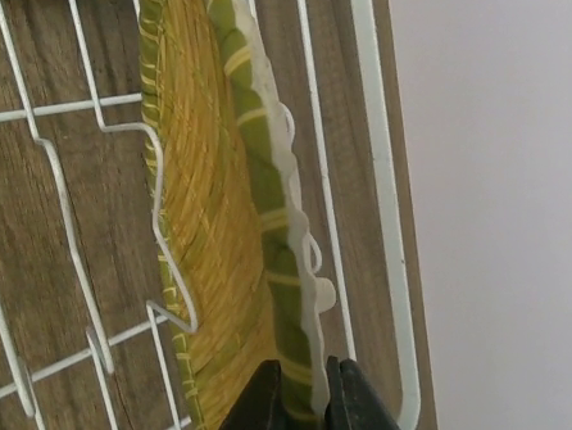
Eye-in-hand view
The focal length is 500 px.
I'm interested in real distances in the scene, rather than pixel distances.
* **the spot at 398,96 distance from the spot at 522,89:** 4.1 inches
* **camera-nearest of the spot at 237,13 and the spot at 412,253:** the spot at 237,13
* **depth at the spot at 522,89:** 14.1 inches
